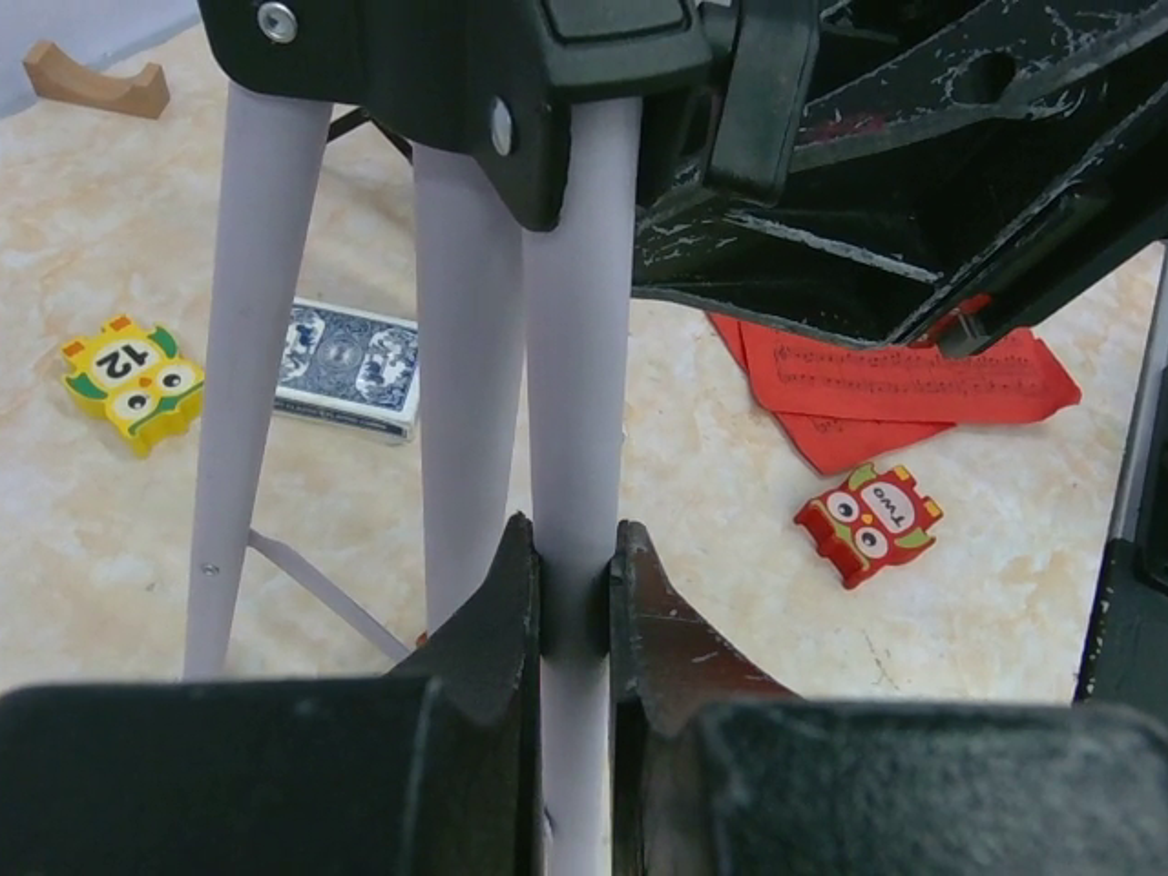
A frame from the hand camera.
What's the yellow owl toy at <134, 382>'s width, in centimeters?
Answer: around 6.7 cm
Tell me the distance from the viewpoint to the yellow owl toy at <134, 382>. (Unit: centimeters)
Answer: around 38.1 cm
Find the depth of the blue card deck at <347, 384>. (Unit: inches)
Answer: around 15.9 in
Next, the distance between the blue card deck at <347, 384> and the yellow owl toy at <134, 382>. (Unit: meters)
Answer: around 0.101 m
